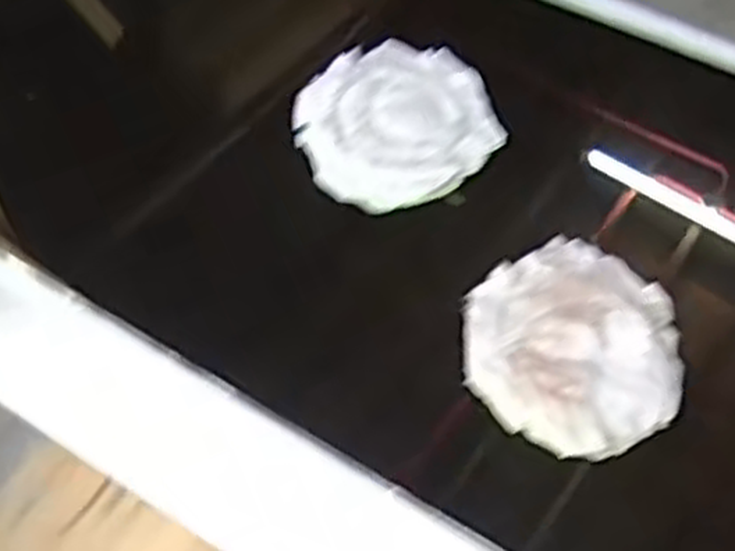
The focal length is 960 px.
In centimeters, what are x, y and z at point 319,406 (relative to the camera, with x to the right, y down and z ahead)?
(-12.3, 33.8, 247.5)

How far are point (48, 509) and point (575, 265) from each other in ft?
2.947

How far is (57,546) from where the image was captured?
4.381ft

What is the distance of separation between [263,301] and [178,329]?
225 mm

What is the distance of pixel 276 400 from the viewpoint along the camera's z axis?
8.054 ft

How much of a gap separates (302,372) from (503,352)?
5.636ft

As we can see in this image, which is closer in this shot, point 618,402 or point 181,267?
point 618,402

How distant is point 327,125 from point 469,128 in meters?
0.137

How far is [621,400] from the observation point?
2.520 feet

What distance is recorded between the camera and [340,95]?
3.070 feet

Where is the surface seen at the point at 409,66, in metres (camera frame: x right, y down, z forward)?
(0.043, -0.211, 0.972)

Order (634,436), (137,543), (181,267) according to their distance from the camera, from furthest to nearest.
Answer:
(181,267) > (137,543) > (634,436)

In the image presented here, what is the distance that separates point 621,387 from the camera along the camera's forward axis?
0.771 metres

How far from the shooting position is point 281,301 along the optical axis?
2.474 metres

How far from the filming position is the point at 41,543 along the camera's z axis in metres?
1.341

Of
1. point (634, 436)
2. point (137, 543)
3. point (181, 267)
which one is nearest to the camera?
point (634, 436)

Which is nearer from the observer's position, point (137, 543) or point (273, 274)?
point (137, 543)

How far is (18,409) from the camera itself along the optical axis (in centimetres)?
143.7

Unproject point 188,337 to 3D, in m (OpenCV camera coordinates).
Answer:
(-0.456, 0.158, 2.459)

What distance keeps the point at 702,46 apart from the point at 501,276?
381mm

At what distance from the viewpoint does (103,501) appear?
1378 mm

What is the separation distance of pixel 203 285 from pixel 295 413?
40.0 centimetres
